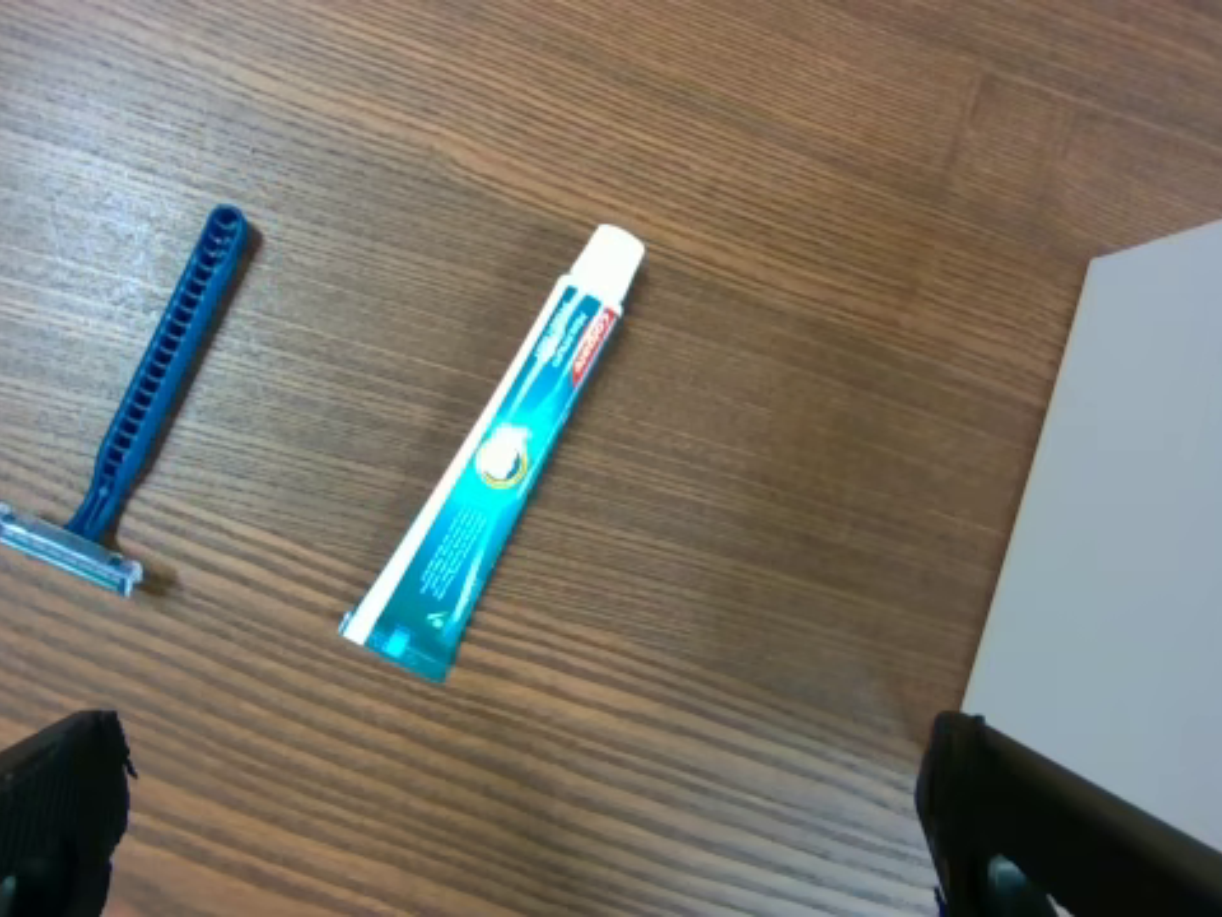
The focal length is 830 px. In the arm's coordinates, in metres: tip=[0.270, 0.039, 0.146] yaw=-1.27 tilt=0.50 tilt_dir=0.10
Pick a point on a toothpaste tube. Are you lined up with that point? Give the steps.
Toothpaste tube: pixel (406, 622)
Where the gripper would land: (468, 589)
Gap right in the image ~ -0.018 m
Gap up in the image ~ -0.010 m
Image right, in the arm's axes = (cos(yaw), sin(yaw)) = (cos(-1.27), sin(-1.27)) = (0.296, -0.955)
Image up, in the arm's axes = (-sin(yaw), cos(yaw)) = (0.955, 0.296)
Move = gap right * image right + gap up * image up = -0.018 * (0.296, -0.955) + (-0.010) * (0.955, 0.296) = (-0.015, 0.014) m
New position = tip + move = (0.270, 0.039) + (-0.015, 0.014) = (0.255, 0.053) m
Length of the move = sqrt((-0.015)**2 + 0.014**2) = 0.021 m
Lined up (within 0.02 m)? 0.021 >= 0.02, so no
